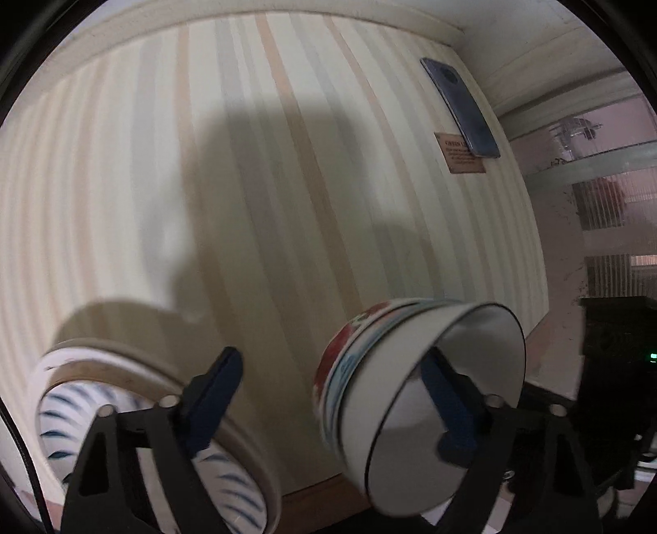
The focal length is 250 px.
The camera depth at pixel (515, 201) is 11 inches.
Looking through the camera, pixel (297, 84) is about 7 inches away.
The distance from pixel (180, 255) to pixel (276, 376) is 4 inches.
Pixel (276, 376) sits 7 inches from the camera.
In this image, the depth of pixel (180, 255) is roughly 6 inches.
Taking depth into account, pixel (237, 125) and pixel (172, 123) are 2 inches apart.
